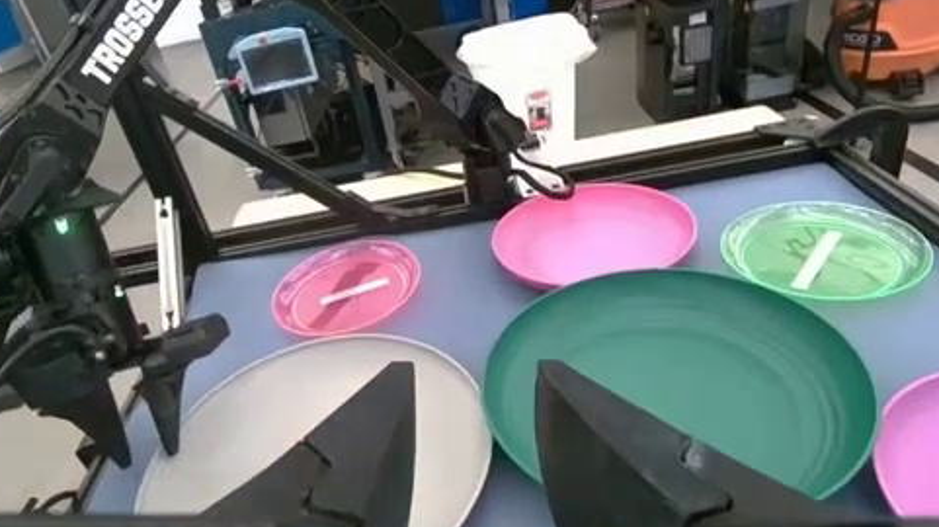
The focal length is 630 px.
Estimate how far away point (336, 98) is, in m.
2.806
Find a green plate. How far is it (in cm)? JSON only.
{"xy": [709, 350], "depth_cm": 47.4}
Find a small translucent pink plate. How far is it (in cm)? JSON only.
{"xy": [354, 282], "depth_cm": 65.2}
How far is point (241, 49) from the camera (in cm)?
235.7
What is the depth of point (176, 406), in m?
0.482
